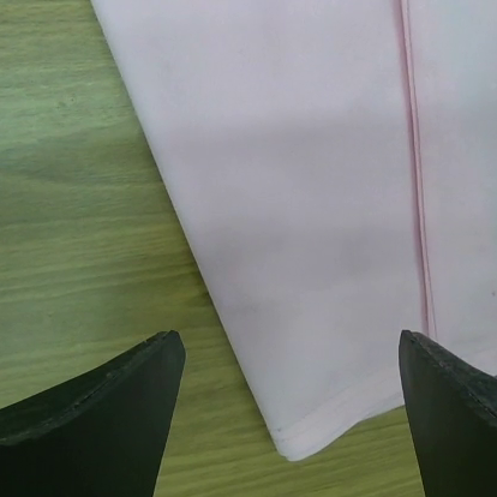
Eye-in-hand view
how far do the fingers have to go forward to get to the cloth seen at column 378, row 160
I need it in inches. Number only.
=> 4.0
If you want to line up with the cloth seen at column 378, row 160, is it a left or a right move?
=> right
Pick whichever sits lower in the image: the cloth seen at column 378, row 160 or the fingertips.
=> the fingertips
